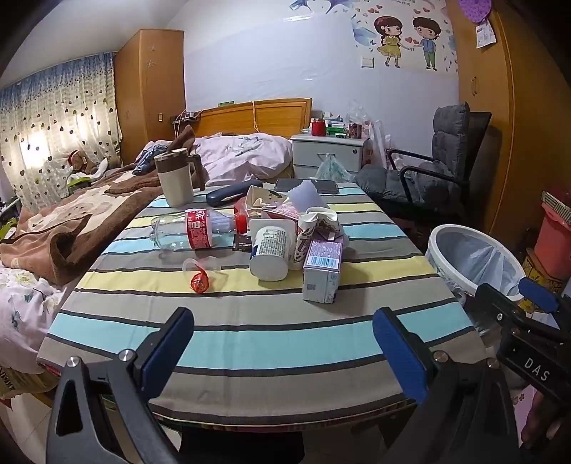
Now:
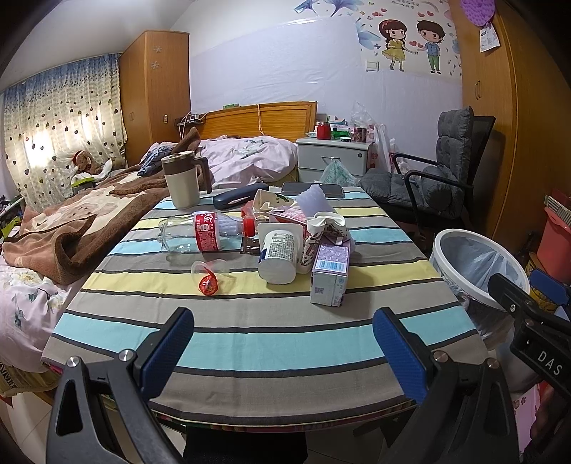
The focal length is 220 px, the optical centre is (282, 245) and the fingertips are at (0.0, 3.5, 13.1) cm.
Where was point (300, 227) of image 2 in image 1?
[292, 223]
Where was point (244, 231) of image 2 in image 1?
[236, 227]
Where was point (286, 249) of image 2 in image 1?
[277, 245]
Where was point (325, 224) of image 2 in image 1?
[317, 220]
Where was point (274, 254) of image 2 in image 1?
[265, 250]
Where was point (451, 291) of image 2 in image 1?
[447, 287]
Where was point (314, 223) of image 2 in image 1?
[306, 219]
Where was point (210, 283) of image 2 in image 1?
[201, 280]
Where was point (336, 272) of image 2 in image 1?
[328, 269]
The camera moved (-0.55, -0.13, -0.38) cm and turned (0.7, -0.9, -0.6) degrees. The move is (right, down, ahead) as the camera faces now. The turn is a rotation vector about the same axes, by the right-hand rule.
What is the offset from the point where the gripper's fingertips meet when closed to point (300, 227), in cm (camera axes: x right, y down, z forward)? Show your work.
Match in image 1: (292, 223)
Lens distortion: small
With the camera's turn undone = (292, 223) rotated by (-0.7, 0.9, 0.6) degrees = (296, 226)
Shift in x = 296 − 300 = -4 px, too small to triangulate
Estimated depth ≈ 28.7 cm
Right of the camera = (x − centre x) × depth ÷ focal length = (300 − 282) × 28.7 ÷ 220 = 2.3 cm
Down from the camera = (y − centre y) × depth ÷ focal length = (227 − 245) × 28.7 ÷ 220 = -2.3 cm
Offset = (right, down, depth) − fingertips = (2.3, -2.3, 28.7) − (0.0, 3.5, 13.1) = (2.3, -5.8, 15.6) cm
Between the fingers? no
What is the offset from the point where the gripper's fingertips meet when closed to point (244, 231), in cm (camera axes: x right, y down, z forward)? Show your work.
Match in image 1: (236, 227)
Lens distortion: small
With the camera's turn undone = (236, 227) rotated by (-0.7, 0.9, 0.6) degrees = (240, 229)
Shift in x = 240 − 244 = -4 px, too small to triangulate
Estimated depth ≈ 34.0 cm
Right of the camera = (x − centre x) × depth ÷ focal length = (244 − 282) × 34.0 ÷ 220 = -5.9 cm
Down from the camera = (y − centre y) × depth ÷ focal length = (231 − 245) × 34.0 ÷ 220 = -2.2 cm
Offset = (right, down, depth) − fingertips = (-5.9, -2.2, 34.0) − (0.0, 3.5, 13.1) = (-5.9, -5.7, 20.9) cm
Between the fingers? no
